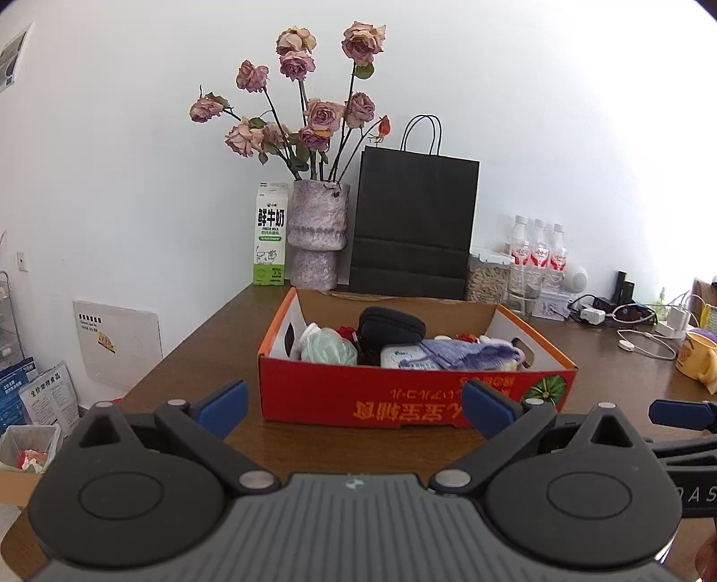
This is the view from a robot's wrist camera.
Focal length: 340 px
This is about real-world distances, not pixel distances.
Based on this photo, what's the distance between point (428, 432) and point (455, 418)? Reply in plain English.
Point (428, 432) and point (455, 418) are 1.2 in apart.
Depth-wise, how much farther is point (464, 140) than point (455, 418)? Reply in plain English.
Point (464, 140) is farther from the camera than point (455, 418) by 16.7 in.
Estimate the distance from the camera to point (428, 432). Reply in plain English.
From where the picture was taken, point (428, 432) is about 12.1 in away.
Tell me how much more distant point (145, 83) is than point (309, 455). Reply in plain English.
The front-to-back separation from point (309, 455) back to point (145, 83) is 16.8 in.
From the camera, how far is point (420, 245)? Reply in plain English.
The image puts point (420, 245) at a depth of 27.6 in.
